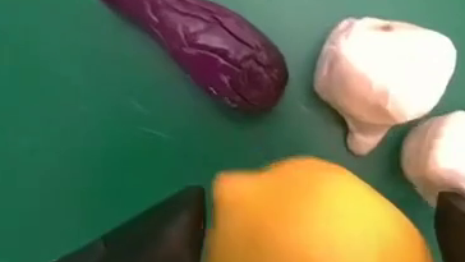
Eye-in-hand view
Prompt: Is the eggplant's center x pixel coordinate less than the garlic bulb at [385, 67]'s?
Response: yes

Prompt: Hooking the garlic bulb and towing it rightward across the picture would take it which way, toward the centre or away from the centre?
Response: away from the centre

